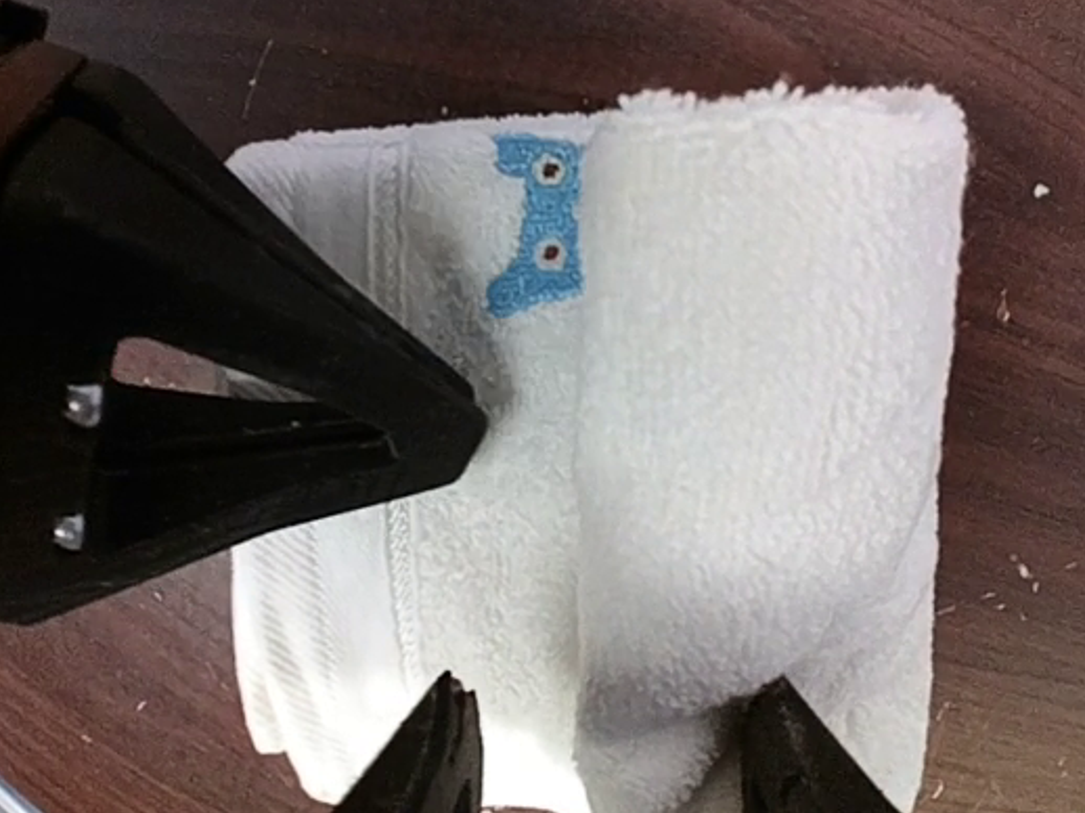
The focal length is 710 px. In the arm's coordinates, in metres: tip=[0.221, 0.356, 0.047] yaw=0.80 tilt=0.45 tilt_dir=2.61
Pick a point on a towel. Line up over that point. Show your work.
Towel: at (685, 294)
Spot straight below the gripper: (608, 711)
Offset right in the image ≈ 0.011 m
Offset up in the image ≈ 0.059 m
Image right, in the arm's axes = (cos(yaw), sin(yaw)) = (cos(0.80), sin(0.80)) = (0.697, 0.717)
Image up, in the arm's axes = (-sin(yaw), cos(yaw)) = (-0.717, 0.697)
Move = offset right × image right + offset up × image up = 0.011 × (0.697, 0.717) + 0.059 × (-0.717, 0.697) = (-0.035, 0.049) m
New position = tip + move = (0.221, 0.356) + (-0.035, 0.049) = (0.186, 0.405) m
Distance to move = √((-0.035)² + 0.049²) = 0.060 m
Lined up already (within 0.02 m)? 0.060 ≥ 0.02, so no
